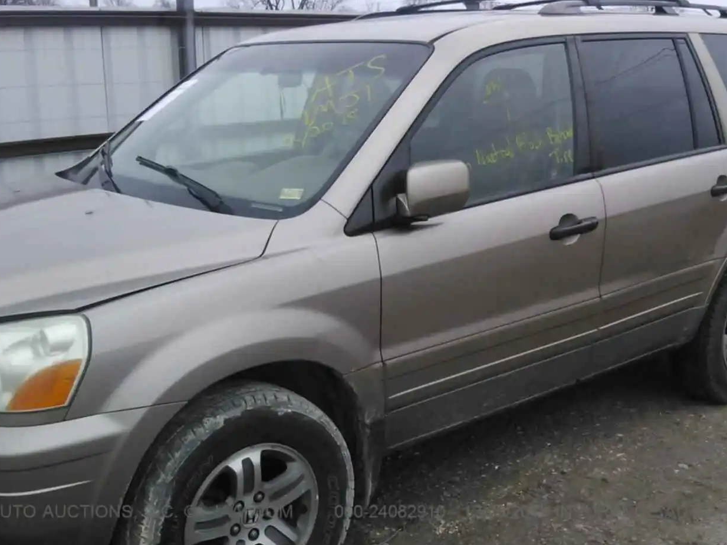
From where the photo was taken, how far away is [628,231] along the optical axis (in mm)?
3932

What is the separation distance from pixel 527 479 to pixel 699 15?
99.4 inches

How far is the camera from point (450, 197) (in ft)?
10.1

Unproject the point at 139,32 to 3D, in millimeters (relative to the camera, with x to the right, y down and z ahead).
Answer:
(-1637, -1750, 6879)

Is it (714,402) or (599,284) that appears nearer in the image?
(599,284)

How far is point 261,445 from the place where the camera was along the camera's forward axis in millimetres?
2788

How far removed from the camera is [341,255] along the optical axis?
2996 mm

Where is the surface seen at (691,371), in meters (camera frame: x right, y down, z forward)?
(1.61, 0.49, 4.69)

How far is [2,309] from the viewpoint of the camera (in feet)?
8.11

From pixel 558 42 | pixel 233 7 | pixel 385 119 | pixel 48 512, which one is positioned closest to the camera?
pixel 48 512

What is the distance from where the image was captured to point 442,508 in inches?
148

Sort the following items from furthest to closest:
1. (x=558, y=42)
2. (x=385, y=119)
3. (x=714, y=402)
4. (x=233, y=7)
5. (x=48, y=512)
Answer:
(x=233, y=7)
(x=714, y=402)
(x=558, y=42)
(x=385, y=119)
(x=48, y=512)

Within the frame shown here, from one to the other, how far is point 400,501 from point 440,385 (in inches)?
28.1

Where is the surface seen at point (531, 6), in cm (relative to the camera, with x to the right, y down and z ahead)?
(77, -121, 439)

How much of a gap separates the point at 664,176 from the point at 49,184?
8.43 feet

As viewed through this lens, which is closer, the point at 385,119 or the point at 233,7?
the point at 385,119

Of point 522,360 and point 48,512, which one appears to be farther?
point 522,360

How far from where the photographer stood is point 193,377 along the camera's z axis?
262 cm

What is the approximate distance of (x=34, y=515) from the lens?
2.43 m

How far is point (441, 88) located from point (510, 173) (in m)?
0.45

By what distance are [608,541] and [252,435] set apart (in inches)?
60.6

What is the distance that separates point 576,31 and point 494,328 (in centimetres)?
133

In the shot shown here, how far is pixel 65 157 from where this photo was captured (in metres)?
6.55
